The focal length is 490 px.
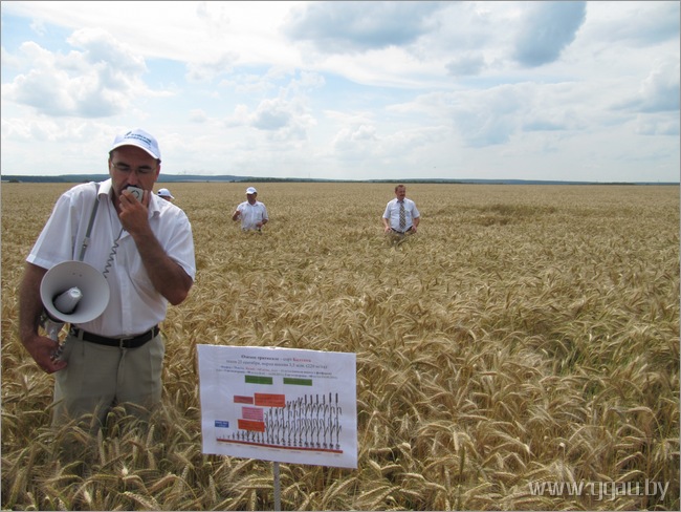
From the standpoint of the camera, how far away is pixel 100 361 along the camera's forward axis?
257cm

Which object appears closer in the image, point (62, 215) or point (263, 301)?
point (62, 215)

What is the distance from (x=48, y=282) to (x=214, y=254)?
20.4 ft

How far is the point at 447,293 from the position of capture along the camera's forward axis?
5148mm

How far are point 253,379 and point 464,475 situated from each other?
108 cm

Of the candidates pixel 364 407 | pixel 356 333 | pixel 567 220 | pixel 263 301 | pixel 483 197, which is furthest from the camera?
pixel 483 197

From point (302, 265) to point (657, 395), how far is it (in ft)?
17.5

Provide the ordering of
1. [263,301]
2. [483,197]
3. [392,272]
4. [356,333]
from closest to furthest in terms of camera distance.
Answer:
[356,333] → [263,301] → [392,272] → [483,197]

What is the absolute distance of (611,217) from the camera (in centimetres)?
2023

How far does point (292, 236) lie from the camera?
11453 mm

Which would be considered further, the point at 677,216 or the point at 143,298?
the point at 677,216

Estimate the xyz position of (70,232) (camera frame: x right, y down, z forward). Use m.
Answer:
(-1.36, -0.12, 2.45)

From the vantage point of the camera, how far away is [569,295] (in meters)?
5.23

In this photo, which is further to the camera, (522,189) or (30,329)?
(522,189)

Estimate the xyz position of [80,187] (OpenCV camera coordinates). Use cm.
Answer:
(-132, -35, 246)

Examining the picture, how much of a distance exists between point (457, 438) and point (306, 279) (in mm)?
4501

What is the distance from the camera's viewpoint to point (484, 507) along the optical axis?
1.97 m

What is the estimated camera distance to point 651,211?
24.3 m

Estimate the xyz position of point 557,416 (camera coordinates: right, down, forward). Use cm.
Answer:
(123, 90, 274)

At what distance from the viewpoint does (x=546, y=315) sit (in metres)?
4.51

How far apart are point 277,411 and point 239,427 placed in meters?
0.19

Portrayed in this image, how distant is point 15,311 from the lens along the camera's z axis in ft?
15.7

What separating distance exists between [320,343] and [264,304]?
1466 mm
